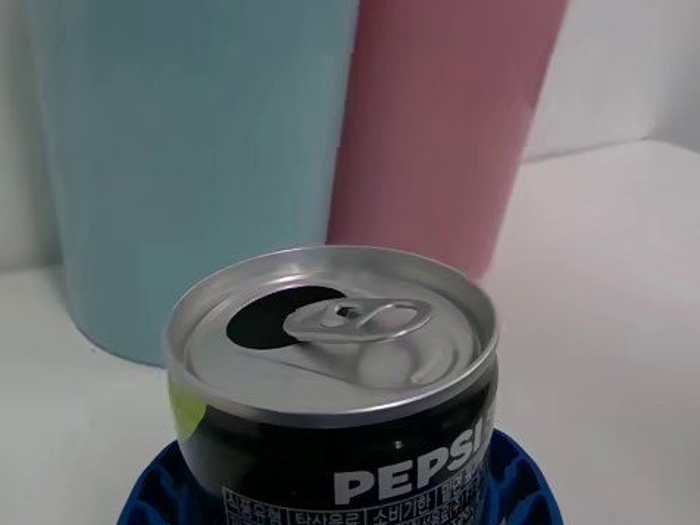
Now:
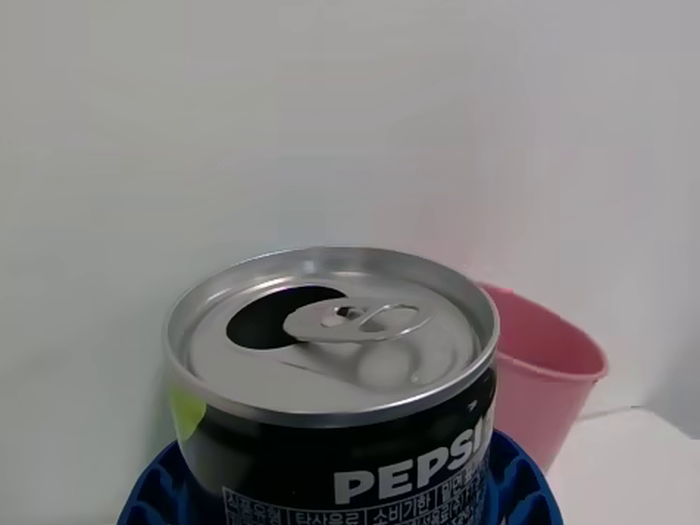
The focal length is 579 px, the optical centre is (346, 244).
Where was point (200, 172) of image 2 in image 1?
out of view
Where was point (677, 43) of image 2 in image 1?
out of view
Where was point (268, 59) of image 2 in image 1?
out of view
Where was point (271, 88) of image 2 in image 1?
out of view
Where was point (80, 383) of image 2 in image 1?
out of view
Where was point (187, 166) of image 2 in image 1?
out of view
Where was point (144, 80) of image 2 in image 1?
out of view
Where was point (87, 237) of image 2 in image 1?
out of view
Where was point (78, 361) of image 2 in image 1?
out of view
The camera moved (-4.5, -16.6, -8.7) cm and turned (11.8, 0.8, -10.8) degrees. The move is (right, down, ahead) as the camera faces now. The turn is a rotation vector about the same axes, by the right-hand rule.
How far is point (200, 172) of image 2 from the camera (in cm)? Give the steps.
Same point in image 1: out of view, so can't triangulate
Depth by eye ≈ 37.1 cm
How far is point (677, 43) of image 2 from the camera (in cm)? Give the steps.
Same point in image 1: out of view, so can't triangulate
Depth by eye ≈ 57.9 cm
